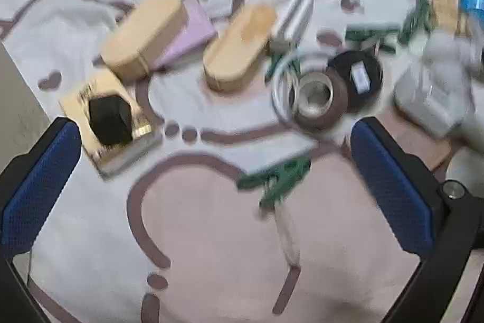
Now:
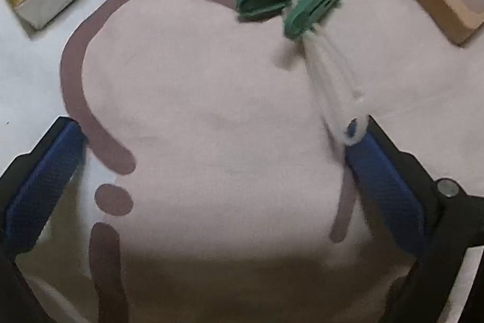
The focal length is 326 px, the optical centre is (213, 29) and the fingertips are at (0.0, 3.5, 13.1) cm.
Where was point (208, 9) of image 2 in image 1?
[220, 180]
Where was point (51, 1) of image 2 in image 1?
[120, 160]
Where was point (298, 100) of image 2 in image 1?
[267, 238]
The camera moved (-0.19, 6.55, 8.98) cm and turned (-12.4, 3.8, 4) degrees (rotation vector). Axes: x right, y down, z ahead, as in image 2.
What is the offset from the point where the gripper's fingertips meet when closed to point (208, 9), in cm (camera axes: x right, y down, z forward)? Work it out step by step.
Match in image 1: (220, 180)
Lens distortion: too large to triangulate
Estimated depth ≈ 13.7 cm
Right of the camera = (x - centre x) * depth / focal length = (208 - 213) * 13.7 / 326 = -0.2 cm
Down from the camera = (y - centre y) * depth / focal length = (9 - 29) * 13.7 / 326 = -0.8 cm
Offset = (right, down, depth) - fingertips = (-0.2, -0.8, 13.7) - (0.0, 3.5, 13.1) = (-0.2, -4.3, 0.6) cm
Between the fingers? no
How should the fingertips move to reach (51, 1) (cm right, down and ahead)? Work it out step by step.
Match in image 1: (120, 160)
Lens distortion: too large to triangulate
Estimated depth ≈ 13.7 cm
Right of the camera ≈ -7.5 cm
Down from the camera ≈ -1.3 cm
Offset = (right, down, depth) - fingertips = (-7.5, -1.3, 13.7) - (0.0, 3.5, 13.1) = (-7.5, -4.8, 0.6) cm
Between the fingers? no
